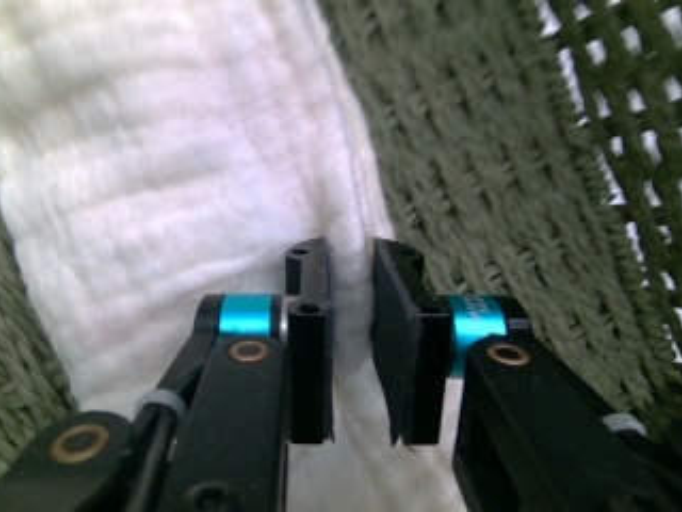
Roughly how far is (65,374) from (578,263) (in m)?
0.138

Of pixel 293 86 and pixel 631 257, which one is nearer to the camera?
pixel 293 86

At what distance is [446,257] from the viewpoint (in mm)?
126

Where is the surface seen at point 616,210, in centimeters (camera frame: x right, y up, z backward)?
(8.0, 1.3, -14.1)

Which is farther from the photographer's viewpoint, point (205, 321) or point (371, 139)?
point (371, 139)

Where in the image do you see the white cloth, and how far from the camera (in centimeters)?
(150,182), 8.5 centimeters

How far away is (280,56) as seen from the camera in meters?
0.107

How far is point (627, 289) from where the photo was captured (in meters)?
0.145

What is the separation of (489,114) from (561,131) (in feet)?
0.077

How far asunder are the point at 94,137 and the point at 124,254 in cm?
2.2

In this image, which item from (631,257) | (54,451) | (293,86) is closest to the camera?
(54,451)

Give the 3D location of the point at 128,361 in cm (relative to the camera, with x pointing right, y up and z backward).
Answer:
(-4.1, -2.0, -8.5)

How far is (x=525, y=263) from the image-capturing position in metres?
0.133

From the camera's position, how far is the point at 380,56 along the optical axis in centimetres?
11.7

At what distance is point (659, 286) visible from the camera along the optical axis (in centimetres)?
14.4

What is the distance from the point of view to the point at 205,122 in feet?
0.342

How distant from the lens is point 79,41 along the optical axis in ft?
0.305

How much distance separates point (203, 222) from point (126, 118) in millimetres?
24
